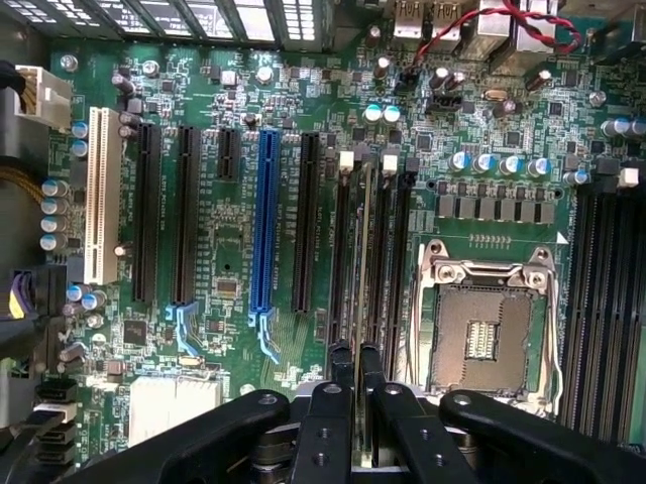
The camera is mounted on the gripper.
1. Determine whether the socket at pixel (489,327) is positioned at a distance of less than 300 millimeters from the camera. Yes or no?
yes
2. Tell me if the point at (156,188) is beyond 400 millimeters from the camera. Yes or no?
no
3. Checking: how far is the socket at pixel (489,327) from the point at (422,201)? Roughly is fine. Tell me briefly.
Around 75 millimeters, point to point.
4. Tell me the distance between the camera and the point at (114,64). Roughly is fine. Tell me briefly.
The depth is 201 millimeters.
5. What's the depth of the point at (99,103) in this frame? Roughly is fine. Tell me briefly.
It's roughly 202 millimeters from the lens.
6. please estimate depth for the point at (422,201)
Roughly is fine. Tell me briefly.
Maybe 204 millimeters.
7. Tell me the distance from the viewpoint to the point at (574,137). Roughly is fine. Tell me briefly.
Roughly 203 millimeters.
